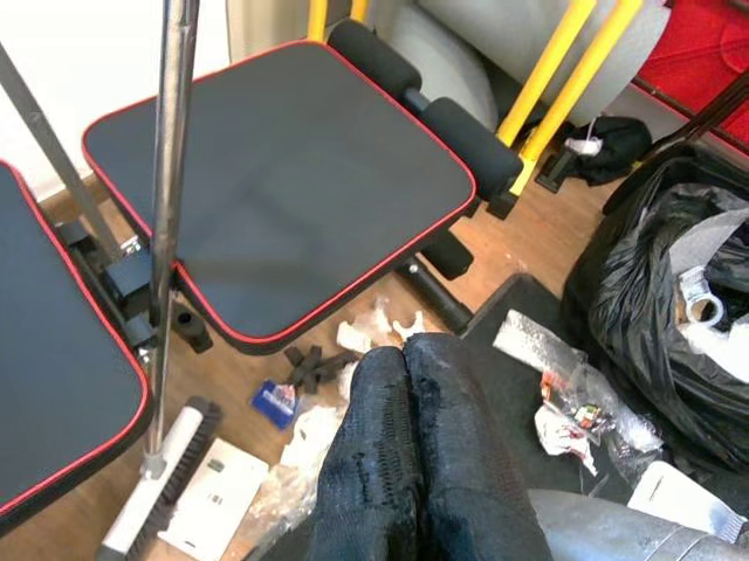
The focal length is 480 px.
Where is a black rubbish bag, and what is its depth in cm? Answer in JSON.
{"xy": [672, 303], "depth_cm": 76.8}
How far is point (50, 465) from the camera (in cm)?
28.7
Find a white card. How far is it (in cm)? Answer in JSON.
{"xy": [217, 497], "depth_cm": 64.9}
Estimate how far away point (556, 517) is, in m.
0.337
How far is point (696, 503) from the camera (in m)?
0.801
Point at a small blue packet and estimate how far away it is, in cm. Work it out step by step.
Position in the image: (280, 400)
Edges: (261, 386), (294, 415)
Span in pixels = √((294 - 261)² + (415 - 386)²) = 44 px
Physical span ≈ 6.7 cm
Distance = focal length · physical span / span in pixels = 480 · 6.7 / 44 = 73.1 cm
